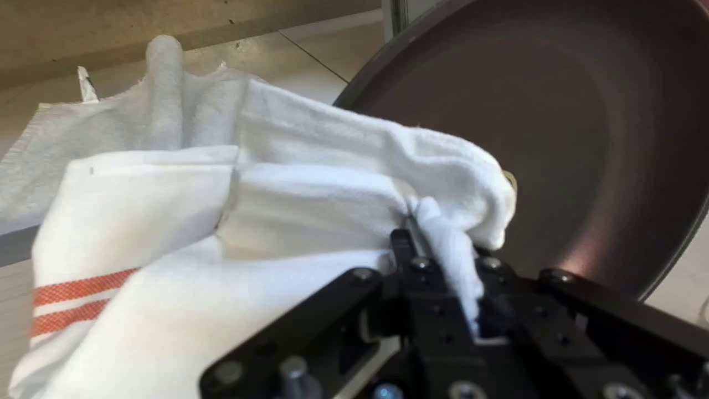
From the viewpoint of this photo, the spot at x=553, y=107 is 266 millimeters away.
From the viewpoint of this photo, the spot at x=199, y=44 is 999 millimeters away.
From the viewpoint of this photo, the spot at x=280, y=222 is 173 millimeters away.
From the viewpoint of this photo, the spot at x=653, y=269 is 316 millimeters away.
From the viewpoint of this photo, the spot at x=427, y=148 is 165 millimeters away.
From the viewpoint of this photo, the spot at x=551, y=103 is 263 millimeters away.
